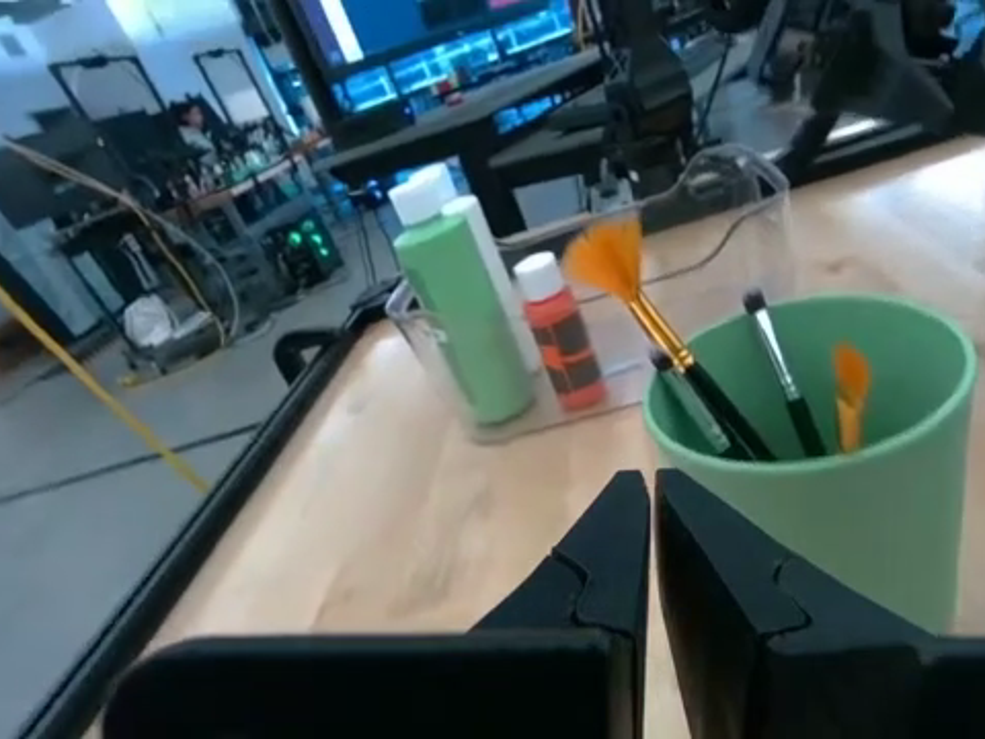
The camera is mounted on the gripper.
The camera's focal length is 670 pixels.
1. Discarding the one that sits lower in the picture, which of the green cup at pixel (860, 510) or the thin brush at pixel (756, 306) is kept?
the thin brush
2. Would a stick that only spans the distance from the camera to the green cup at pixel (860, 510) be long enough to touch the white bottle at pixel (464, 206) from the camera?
no
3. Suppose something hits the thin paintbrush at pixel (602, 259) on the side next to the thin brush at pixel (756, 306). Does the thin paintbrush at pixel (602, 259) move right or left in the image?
left
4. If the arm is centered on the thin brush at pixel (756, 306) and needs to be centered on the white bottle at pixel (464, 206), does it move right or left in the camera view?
left
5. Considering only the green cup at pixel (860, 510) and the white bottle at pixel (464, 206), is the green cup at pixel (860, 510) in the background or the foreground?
the foreground
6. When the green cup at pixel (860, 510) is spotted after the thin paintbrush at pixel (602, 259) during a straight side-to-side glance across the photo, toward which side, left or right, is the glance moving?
right
